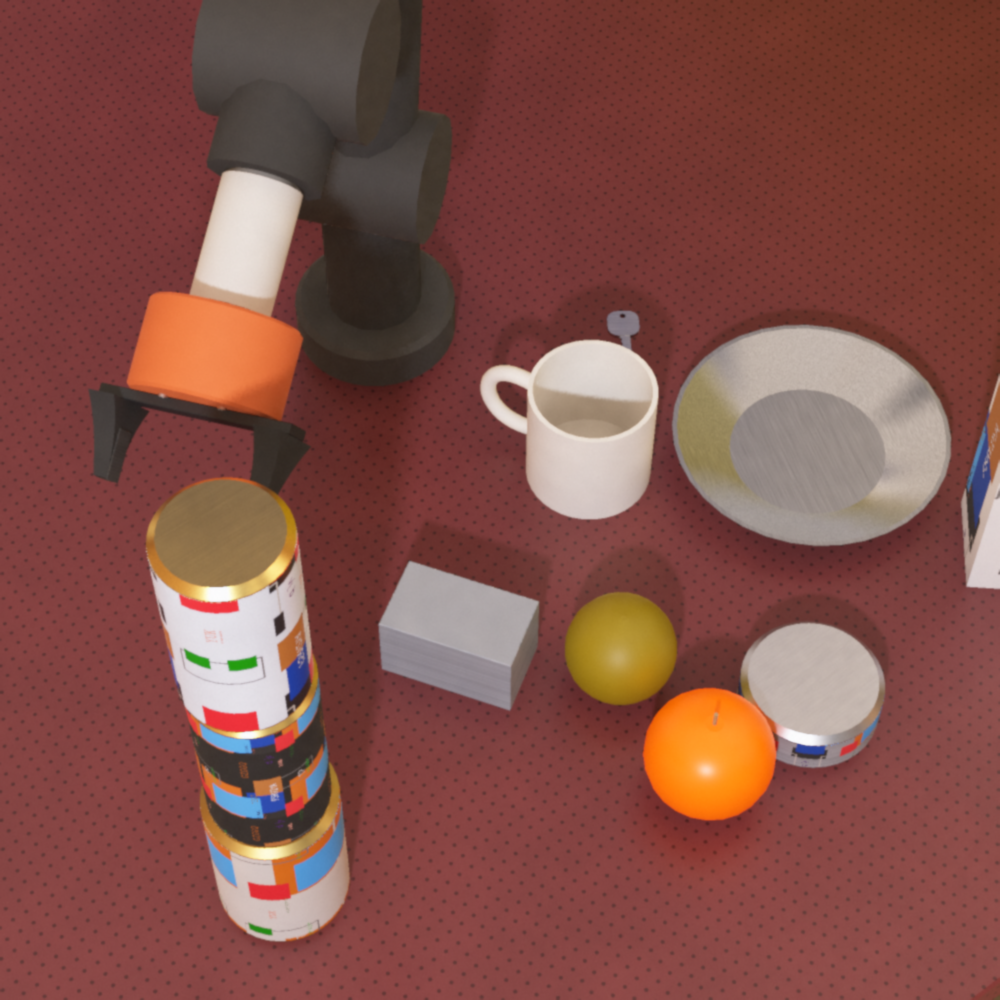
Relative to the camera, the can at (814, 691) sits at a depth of 1.28 m.
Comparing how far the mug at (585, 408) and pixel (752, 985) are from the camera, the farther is the mug at (585, 408).
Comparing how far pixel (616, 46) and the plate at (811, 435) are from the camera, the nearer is the plate at (811, 435).
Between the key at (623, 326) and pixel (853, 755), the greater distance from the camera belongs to the key at (623, 326).
